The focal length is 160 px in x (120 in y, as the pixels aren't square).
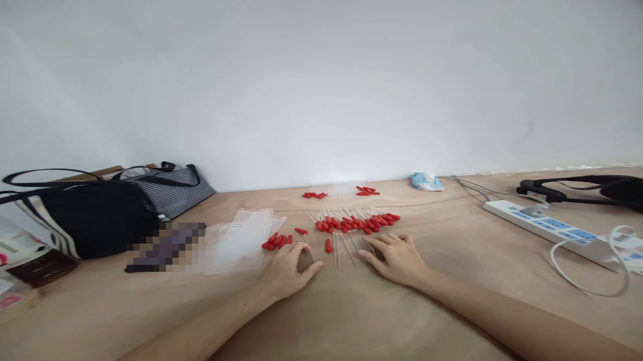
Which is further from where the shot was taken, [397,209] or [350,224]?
[397,209]

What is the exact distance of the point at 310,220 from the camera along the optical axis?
0.446 metres

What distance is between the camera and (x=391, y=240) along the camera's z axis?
1.010ft

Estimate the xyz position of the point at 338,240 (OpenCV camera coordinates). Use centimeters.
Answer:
(2.2, 18.4, 36.3)

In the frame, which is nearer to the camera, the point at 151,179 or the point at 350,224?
the point at 350,224

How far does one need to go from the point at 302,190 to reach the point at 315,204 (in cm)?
15.1

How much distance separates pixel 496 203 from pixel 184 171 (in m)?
1.014

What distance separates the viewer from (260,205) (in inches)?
21.71

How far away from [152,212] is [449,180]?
1075 millimetres

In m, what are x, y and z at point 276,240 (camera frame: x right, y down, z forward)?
(-0.120, 0.182, 0.362)

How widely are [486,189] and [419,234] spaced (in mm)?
438

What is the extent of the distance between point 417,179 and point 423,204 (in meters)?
0.153

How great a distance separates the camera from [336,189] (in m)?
0.633

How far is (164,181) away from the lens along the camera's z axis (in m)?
0.485

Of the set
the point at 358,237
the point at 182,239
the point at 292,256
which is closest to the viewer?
the point at 292,256

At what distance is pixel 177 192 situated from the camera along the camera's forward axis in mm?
517

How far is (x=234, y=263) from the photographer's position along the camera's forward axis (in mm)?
327

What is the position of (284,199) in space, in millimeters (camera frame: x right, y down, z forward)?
(-166, 92, 587)

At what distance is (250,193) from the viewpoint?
25.55 inches

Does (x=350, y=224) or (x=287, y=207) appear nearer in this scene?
(x=350, y=224)

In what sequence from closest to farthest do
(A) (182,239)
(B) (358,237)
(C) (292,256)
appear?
(C) (292,256), (B) (358,237), (A) (182,239)

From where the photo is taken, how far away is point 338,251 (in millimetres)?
336

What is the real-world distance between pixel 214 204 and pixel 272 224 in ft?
1.037
